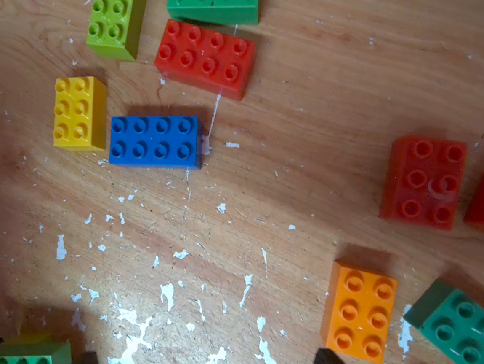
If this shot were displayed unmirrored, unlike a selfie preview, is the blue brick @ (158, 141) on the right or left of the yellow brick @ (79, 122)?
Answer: Right
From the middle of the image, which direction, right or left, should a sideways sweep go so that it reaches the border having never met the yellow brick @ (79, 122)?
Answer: Right
